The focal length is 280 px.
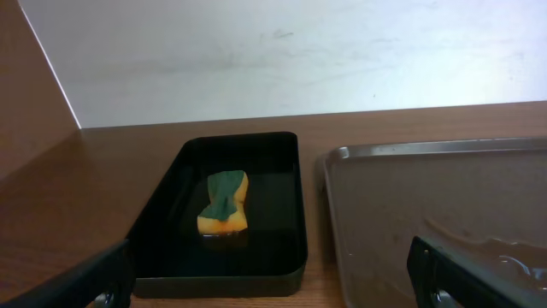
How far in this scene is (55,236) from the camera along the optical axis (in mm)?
360

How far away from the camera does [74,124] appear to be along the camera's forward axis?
0.67 m

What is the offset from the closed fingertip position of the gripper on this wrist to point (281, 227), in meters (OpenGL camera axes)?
(0.009, -0.054, -0.242)

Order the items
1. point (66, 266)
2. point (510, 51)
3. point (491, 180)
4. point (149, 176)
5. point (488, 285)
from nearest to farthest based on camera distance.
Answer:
point (488, 285) → point (66, 266) → point (491, 180) → point (149, 176) → point (510, 51)

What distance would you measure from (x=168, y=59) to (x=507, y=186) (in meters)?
0.63

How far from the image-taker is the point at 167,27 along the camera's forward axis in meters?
0.56

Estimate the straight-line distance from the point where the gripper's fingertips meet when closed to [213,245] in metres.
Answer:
0.25

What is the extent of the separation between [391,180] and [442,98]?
31.1 centimetres

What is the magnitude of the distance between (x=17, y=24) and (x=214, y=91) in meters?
0.41

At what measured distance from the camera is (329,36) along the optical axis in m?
0.54

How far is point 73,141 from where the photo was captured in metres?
0.62

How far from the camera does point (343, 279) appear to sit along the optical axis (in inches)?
10.32

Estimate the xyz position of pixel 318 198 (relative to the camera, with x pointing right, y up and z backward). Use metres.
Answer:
(0.059, -0.059, -0.377)

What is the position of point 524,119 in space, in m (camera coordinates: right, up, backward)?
(0.464, 0.066, -0.511)

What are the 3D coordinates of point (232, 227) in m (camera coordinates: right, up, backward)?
(-0.050, -0.085, -0.325)

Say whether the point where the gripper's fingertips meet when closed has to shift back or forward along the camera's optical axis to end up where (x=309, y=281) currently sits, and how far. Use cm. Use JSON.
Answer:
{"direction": "forward", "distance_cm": 17.6}

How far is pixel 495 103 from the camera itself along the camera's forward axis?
578 mm

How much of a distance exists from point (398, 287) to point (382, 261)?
3.0cm

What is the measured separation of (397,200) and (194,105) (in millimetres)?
474

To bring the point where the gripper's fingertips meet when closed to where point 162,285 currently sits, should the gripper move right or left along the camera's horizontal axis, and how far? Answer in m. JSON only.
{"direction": "left", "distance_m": 0.101}

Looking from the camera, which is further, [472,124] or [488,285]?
[472,124]

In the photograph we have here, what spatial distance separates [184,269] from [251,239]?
0.259 ft

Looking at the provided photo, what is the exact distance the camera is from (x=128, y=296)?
0.09 m

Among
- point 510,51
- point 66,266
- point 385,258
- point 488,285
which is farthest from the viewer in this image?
point 510,51

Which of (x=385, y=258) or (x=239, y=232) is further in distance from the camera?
(x=239, y=232)

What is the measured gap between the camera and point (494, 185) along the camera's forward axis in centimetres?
36.2

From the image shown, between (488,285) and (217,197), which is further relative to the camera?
(217,197)
